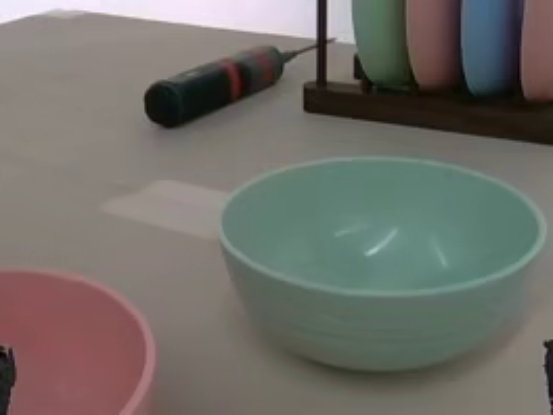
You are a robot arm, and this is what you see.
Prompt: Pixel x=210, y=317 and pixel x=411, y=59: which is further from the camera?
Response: pixel x=411, y=59

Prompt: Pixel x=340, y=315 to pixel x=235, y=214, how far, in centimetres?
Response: 7.8

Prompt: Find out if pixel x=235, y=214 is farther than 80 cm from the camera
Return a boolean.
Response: false

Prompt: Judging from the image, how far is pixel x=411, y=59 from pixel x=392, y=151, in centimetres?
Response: 6.9

